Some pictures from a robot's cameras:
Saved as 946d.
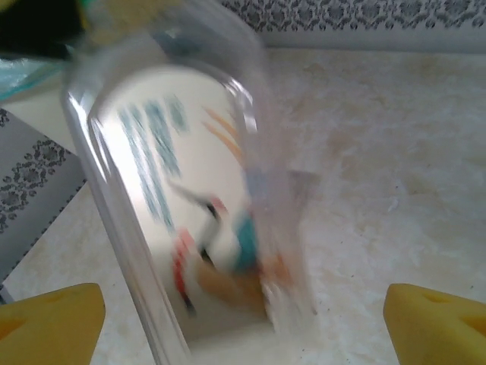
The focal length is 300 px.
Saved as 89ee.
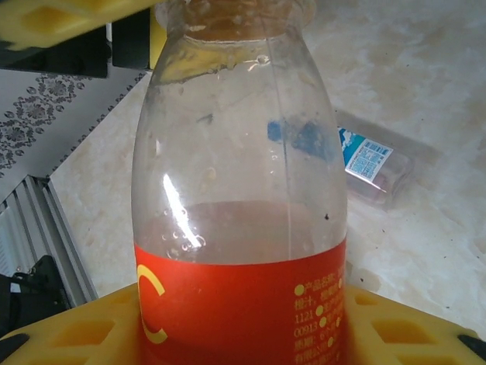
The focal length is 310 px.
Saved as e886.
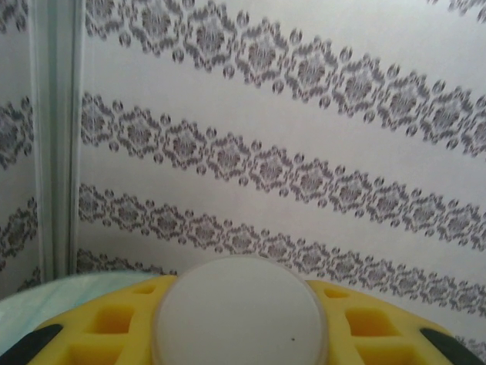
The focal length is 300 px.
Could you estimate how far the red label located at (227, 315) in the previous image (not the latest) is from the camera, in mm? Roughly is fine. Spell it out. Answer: Fifty-seven millimetres
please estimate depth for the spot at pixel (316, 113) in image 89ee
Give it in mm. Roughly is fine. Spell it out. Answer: Seventy millimetres
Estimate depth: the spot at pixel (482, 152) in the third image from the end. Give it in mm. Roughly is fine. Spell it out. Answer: Three hundred sixty-six millimetres
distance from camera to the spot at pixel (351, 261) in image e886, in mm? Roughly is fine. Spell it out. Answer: Four hundred ninety-nine millimetres
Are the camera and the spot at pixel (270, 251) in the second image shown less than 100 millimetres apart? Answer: Yes
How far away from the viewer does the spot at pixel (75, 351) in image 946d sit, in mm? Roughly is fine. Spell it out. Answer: Seventy-nine millimetres
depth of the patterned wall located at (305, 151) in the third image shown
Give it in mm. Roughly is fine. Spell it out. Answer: Four hundred millimetres
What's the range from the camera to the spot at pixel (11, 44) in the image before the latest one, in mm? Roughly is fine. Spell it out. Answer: Sixty-three millimetres
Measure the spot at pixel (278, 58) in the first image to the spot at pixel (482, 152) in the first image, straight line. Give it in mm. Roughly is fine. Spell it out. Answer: Four hundred eight millimetres
